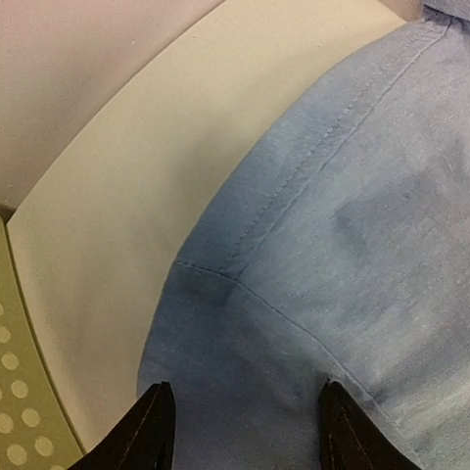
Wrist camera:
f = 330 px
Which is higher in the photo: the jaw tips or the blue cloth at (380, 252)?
The blue cloth at (380, 252).
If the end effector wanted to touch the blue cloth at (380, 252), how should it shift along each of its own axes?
4.2 cm to the right, 3.9 cm up and 2.4 cm forward.
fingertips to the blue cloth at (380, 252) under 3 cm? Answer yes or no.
No.
